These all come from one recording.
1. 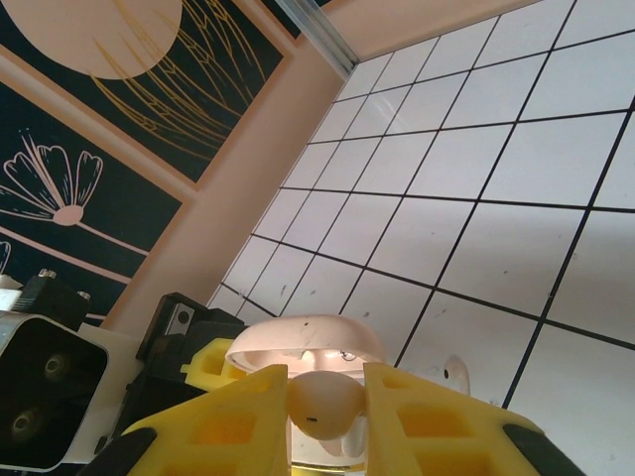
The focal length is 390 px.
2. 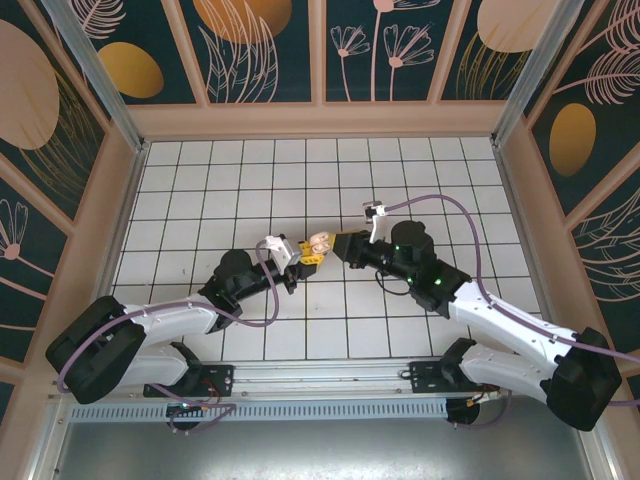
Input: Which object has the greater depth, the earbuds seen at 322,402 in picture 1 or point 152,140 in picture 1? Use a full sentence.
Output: Given the earbuds seen at 322,402 in picture 1 and point 152,140 in picture 1, the farther one from the lens is point 152,140 in picture 1.
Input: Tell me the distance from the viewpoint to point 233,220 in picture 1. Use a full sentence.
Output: By my estimate, point 233,220 in picture 1 is 74.9 centimeters from the camera.
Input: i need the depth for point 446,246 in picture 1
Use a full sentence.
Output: Seen from the camera, point 446,246 in picture 1 lies at a depth of 38.7 centimeters.
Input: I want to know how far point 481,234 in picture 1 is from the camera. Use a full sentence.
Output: Point 481,234 in picture 1 has a depth from the camera of 36.6 centimeters.
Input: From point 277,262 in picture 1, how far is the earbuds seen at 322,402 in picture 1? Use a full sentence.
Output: The distance separating point 277,262 in picture 1 and the earbuds seen at 322,402 in picture 1 is roughly 50.3 centimeters.
